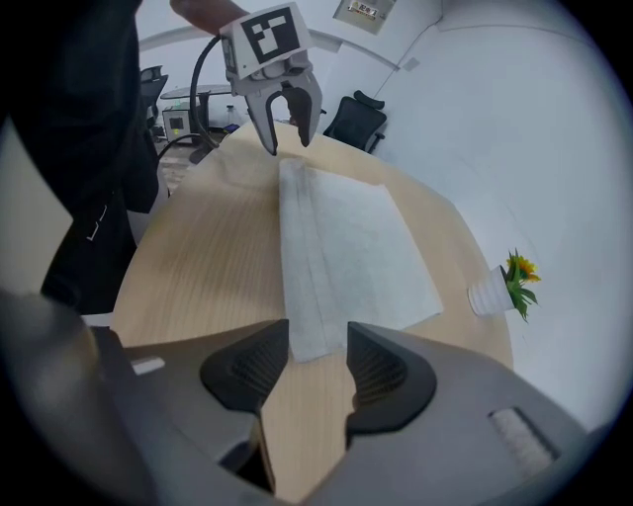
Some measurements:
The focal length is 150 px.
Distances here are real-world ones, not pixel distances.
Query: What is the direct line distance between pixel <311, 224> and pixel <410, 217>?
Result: Around 264 millimeters
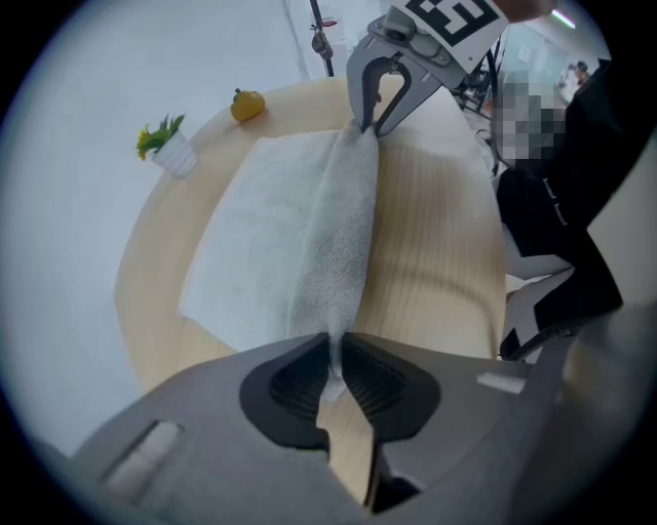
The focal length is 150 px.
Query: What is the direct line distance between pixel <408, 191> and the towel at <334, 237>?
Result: Around 88 millimeters
